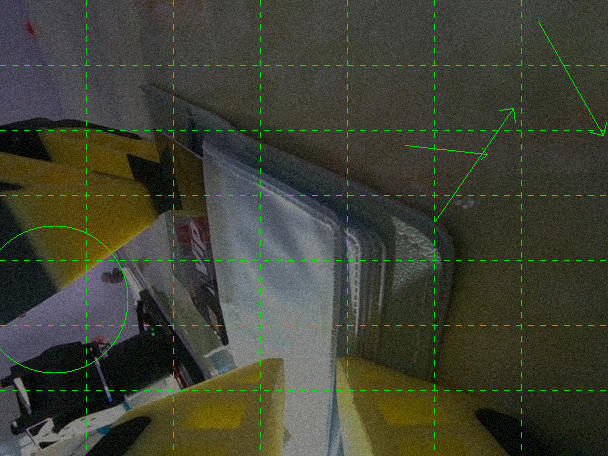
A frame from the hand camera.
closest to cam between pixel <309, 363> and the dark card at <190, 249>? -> Pixel <309, 363>
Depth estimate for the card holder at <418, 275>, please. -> Roughly 2.7 in
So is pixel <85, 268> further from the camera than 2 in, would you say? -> Yes
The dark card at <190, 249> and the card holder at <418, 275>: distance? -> Roughly 4.5 in
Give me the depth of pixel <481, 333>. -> Roughly 2.4 in
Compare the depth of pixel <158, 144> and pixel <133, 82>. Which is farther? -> Pixel <133, 82>
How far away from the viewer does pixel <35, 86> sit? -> Roughly 21.3 in
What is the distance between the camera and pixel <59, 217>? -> Roughly 4.4 in
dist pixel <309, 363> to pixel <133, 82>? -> Roughly 6.3 in
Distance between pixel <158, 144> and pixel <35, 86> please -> Roughly 21.8 in
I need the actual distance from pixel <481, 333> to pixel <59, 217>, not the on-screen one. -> Roughly 4.7 in
